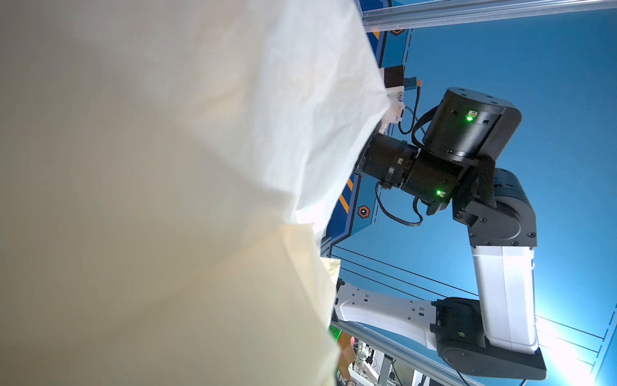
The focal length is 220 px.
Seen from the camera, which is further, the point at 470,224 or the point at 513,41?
the point at 513,41

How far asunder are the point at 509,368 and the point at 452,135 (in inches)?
12.51

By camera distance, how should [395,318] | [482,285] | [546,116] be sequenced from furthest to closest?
[546,116]
[395,318]
[482,285]

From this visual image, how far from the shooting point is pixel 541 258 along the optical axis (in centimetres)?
58.7

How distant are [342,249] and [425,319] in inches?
18.13

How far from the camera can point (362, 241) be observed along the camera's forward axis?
809 mm

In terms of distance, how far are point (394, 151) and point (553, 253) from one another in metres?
0.665

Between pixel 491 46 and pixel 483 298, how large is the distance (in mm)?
674

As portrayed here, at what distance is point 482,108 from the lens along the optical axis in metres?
0.208

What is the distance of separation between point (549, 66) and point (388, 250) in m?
0.633

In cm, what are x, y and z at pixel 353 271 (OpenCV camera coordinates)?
(19.6, 29.0, 82.6)

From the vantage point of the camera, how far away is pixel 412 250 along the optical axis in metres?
0.734

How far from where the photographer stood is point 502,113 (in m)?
0.207

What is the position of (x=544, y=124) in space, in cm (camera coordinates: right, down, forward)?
(63.4, -16.2, 56.5)

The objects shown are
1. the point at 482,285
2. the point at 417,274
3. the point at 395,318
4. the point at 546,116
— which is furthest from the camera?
the point at 417,274

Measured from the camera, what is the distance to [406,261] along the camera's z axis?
2.436 feet

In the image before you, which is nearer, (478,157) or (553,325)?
(478,157)

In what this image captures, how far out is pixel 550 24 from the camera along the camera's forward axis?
544 mm

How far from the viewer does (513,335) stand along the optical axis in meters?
0.285

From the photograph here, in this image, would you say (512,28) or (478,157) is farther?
(512,28)

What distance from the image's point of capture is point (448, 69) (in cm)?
65.9

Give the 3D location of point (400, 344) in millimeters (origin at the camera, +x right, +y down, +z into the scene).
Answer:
(351, 514, 770)

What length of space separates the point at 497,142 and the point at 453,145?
40 mm
